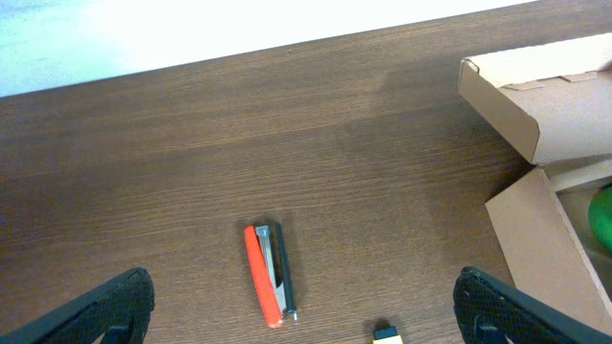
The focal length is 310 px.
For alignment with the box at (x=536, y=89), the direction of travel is right.
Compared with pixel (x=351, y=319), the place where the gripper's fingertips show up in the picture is higher.
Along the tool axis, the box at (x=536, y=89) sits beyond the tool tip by 27.5 cm.
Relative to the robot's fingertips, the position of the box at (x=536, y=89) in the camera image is higher.
